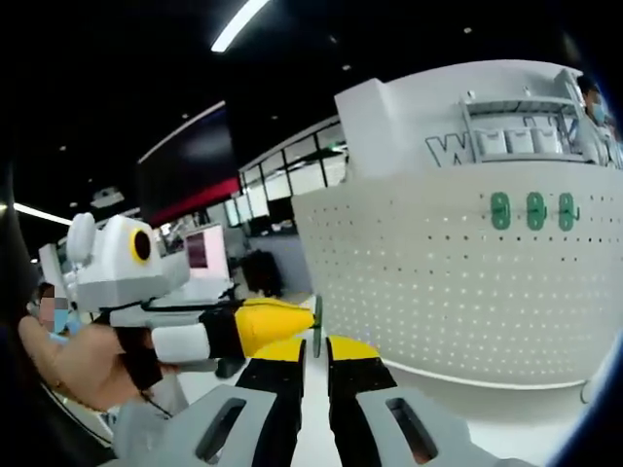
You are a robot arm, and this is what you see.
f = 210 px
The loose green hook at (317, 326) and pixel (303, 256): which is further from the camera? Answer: pixel (303, 256)
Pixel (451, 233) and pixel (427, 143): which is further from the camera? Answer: pixel (427, 143)
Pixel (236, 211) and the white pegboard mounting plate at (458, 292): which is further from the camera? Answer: pixel (236, 211)
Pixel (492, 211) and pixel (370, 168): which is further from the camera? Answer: pixel (370, 168)
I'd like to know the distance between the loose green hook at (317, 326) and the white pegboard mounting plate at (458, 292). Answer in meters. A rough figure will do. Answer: 0.2
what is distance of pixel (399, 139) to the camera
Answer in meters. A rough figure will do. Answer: 2.2
